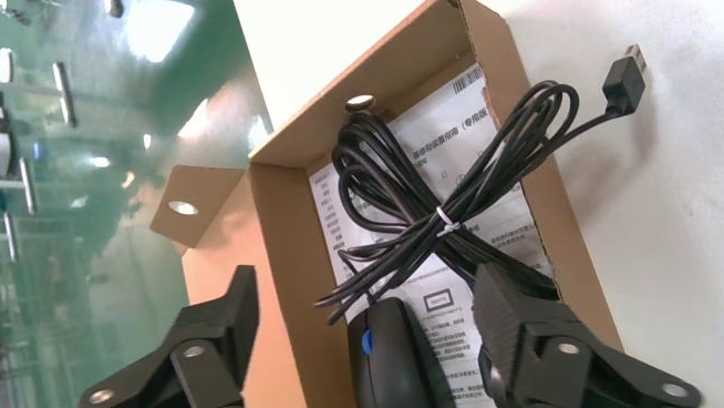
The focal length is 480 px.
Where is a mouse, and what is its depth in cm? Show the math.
Location: (405, 403)
Edges: (356, 404), (444, 376)
Span in the image = √((444 - 356)² + (404 - 376)²) = 92 px
Actual span ≈ 5.7 cm
Depth = focal length × actual span / span in the image = 480 × 5.7 / 92 = 29.7 cm
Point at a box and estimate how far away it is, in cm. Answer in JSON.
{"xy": [251, 227], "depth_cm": 35.2}
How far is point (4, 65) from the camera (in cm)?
421.9
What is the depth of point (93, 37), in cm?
268.1
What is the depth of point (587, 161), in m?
0.234
